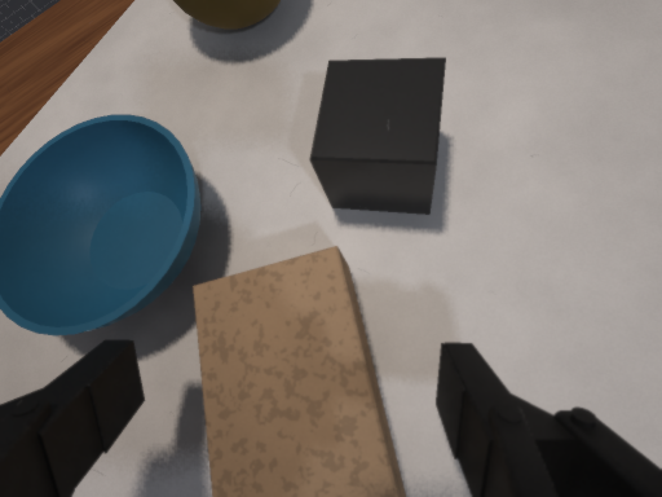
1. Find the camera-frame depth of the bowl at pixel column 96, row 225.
7.2 in
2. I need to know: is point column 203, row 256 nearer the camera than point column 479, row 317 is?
no
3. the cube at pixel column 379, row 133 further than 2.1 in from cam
yes
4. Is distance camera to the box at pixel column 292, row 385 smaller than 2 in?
no
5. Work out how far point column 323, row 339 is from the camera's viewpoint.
4.7 in
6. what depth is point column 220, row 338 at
5.0 in
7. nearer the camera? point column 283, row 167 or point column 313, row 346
point column 313, row 346
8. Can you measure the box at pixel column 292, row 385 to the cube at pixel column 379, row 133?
3.4 in
